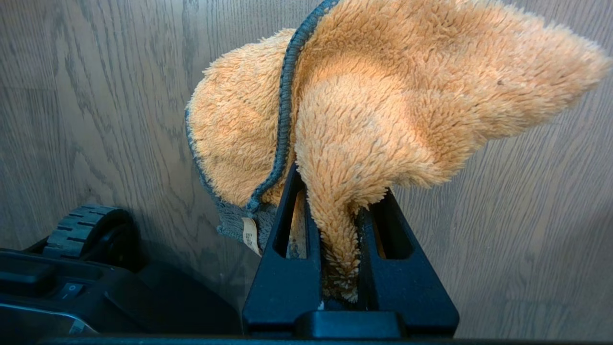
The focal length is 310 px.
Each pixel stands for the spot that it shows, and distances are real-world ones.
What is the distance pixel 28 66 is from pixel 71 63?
0.065 m

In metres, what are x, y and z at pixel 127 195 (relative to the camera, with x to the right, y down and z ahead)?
(-0.293, 0.035, 0.503)

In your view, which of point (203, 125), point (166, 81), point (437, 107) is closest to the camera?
point (437, 107)

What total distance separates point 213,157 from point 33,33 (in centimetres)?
50.5

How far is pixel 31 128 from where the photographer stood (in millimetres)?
476

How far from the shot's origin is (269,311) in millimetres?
68

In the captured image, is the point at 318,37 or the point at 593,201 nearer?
the point at 318,37

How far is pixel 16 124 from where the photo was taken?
1.559 ft

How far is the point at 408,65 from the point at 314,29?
30mm

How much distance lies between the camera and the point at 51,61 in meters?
0.444

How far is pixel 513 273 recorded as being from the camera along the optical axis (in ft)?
1.672

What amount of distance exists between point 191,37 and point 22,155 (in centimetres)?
34.1

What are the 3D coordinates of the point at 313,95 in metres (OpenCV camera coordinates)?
(0.002, -0.025, 0.098)

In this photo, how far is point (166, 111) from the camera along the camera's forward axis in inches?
18.05

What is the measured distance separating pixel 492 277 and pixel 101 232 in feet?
2.022

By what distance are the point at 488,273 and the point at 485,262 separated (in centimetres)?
2.3

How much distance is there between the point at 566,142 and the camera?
438mm

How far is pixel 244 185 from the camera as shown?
125 mm

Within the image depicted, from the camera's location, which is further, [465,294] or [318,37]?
[465,294]

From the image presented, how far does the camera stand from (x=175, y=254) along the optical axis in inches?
20.91

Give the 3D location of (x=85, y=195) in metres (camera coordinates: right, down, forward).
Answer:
(-0.365, 0.035, 0.506)

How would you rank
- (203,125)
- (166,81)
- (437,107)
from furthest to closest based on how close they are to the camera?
1. (166,81)
2. (203,125)
3. (437,107)

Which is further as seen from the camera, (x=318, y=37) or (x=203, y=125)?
(x=203, y=125)
